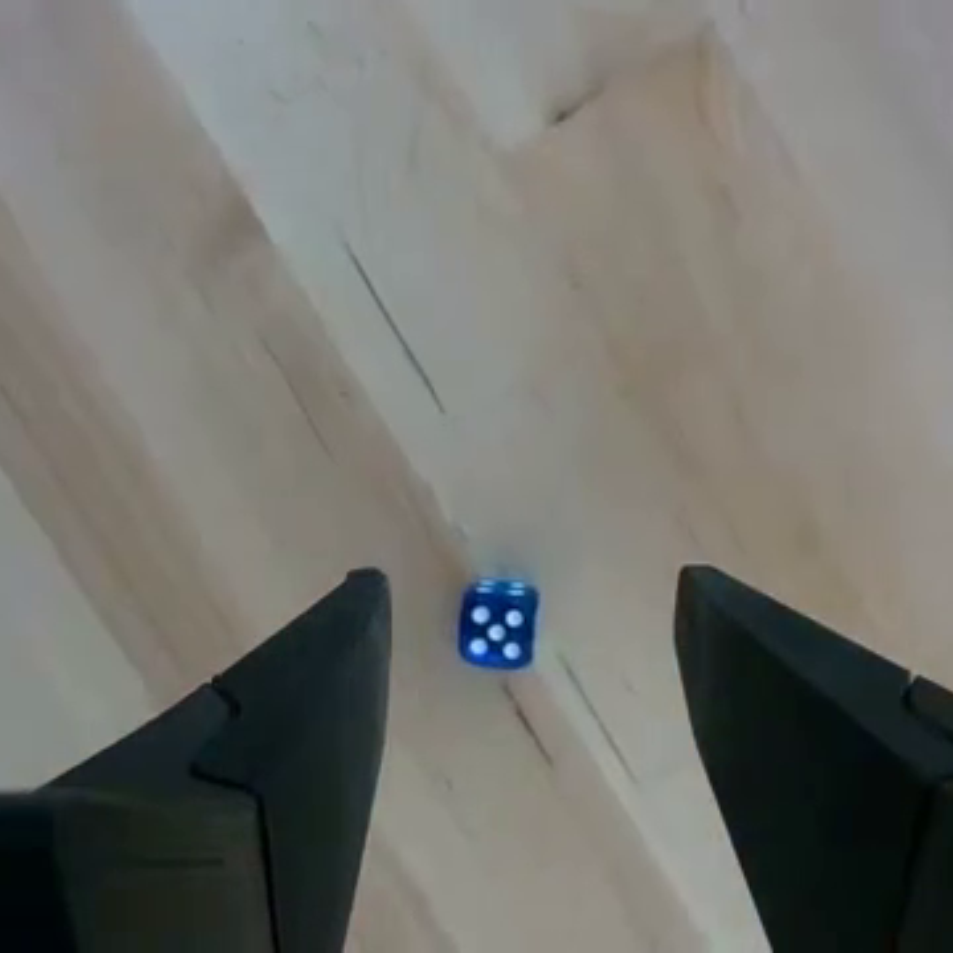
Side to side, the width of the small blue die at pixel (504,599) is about 1.4 cm.
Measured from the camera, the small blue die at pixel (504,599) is 15.6 cm away.
